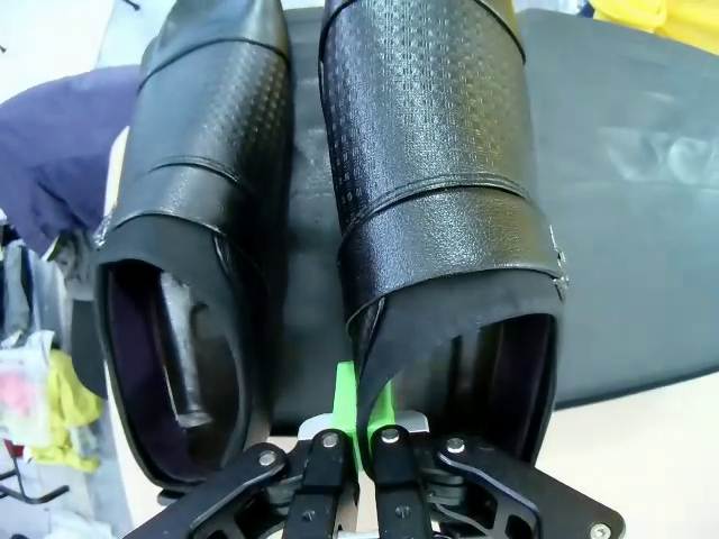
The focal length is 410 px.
- I want to know how far the spot at (621, 220) is from the camera. Report lengths in cm. Just the number.
= 21.5
- I want to know how far the spot at (643, 349) is from the camera. Report lengths in cm. Just the number.
= 22.7
- I want to know how far the spot at (666, 202) is from the camera. Report lengths in cm. Just the number.
= 21.2
- I want to know how far the spot at (63, 434) is from the camera. Report lengths in cm. Just the number.
= 103.8
- I want to know how far the spot at (297, 466) is from the camera. Report lengths in cm. Just the number.
= 10.3
- I want to know how far the spot at (549, 490) is from the camera. Report lengths in cm. Just the number.
= 8.3
